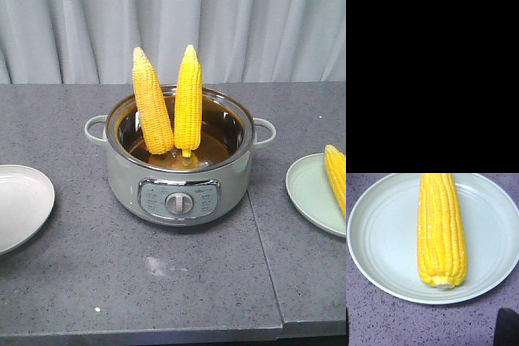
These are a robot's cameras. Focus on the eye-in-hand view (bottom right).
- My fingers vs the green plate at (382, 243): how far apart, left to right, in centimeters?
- Around 4.7 centimeters to the left.
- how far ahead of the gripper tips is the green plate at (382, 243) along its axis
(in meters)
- 0.192 meters forward.
